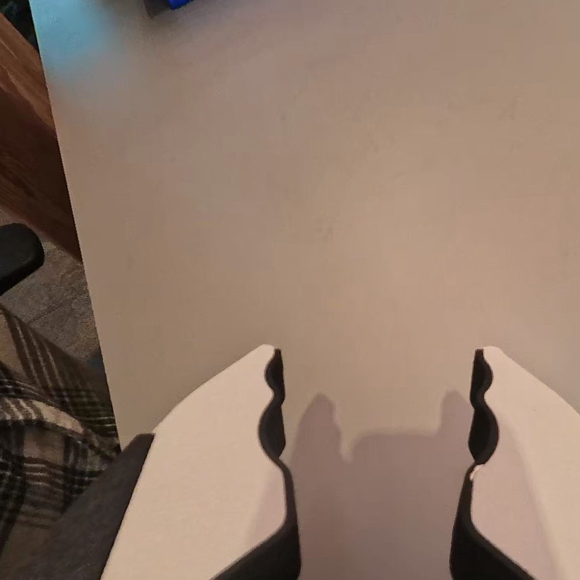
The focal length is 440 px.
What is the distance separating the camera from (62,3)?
1.922 feet

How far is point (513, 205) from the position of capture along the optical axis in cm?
24.9

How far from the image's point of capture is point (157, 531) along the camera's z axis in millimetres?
70

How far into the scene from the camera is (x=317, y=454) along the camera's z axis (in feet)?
0.720

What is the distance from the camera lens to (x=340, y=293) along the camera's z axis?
0.266m

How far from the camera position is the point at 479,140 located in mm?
283

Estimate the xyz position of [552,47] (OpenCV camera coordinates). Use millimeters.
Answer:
(177, -157, 298)

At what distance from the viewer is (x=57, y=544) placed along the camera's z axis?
0.230 feet

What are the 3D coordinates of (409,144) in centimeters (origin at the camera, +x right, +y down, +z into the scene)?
(8.3, -9.3, 30.4)

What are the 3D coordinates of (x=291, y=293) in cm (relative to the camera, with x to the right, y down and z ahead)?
(0.5, 0.4, 28.0)

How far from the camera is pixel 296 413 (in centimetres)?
23.7

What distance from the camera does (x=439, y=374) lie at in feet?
0.705
